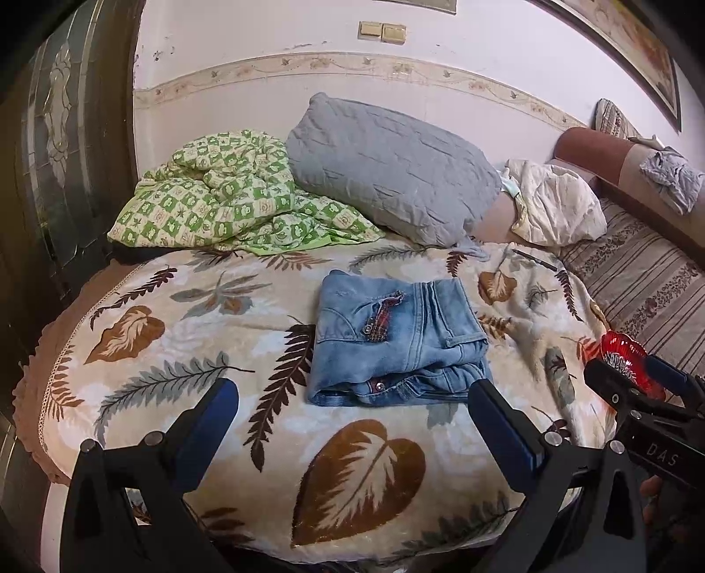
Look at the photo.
Prompt: Give the depth of the surface at x=476, y=350 relative to the camera. No need to be exact.
Response: 11 inches

Prompt: Report the point-to-point distance between the surface at x=476, y=350 and the surface at x=418, y=101. No need to be exact.
Response: 37 inches

Prompt: how far is the surface at x=353, y=443 from the surface at x=198, y=296 in real life
No need to be exact.
Response: 14 inches

Prompt: The surface at x=183, y=376 and the surface at x=386, y=486: distance? No need to be exact.
Response: 11 inches

